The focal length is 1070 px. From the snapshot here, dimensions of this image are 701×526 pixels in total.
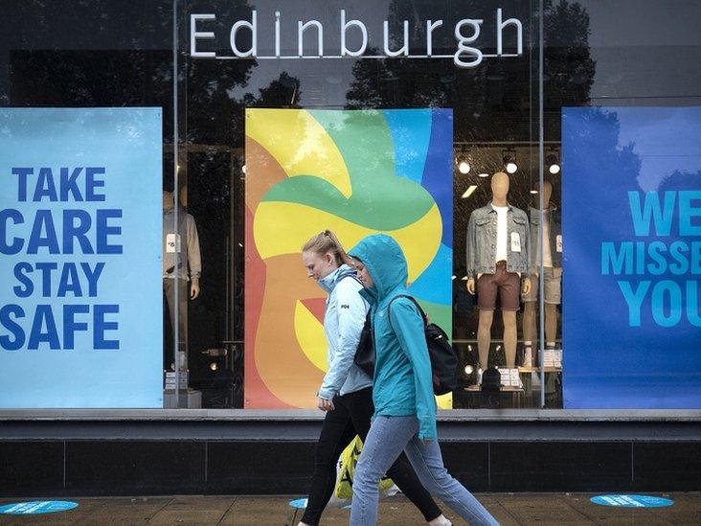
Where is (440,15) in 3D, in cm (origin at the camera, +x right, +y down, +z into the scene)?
(78, -213, 920)

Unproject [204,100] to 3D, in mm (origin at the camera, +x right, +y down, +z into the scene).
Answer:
(-1260, -1404, 9196)

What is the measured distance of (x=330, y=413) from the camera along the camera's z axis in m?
6.73

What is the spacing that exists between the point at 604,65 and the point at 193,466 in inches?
192

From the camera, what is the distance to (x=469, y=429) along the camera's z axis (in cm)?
893

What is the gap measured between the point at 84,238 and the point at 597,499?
476cm

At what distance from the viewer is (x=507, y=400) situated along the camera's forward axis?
29.9ft

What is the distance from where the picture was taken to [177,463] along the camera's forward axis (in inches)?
344

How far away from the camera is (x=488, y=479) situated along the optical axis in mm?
8717

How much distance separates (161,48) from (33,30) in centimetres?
112

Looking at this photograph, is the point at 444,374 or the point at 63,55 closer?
the point at 444,374

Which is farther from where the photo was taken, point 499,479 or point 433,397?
point 499,479

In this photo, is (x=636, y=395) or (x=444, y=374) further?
(x=636, y=395)

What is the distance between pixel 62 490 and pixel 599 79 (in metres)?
5.68

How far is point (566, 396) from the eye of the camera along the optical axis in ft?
30.0

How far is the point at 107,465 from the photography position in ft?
28.6

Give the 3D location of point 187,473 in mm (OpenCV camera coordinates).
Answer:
(-1334, 1722, 8712)

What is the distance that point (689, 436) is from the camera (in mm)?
8906

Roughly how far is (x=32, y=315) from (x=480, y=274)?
386 cm

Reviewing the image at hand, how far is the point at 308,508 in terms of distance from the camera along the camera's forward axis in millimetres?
6690

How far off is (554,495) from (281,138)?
3.76m
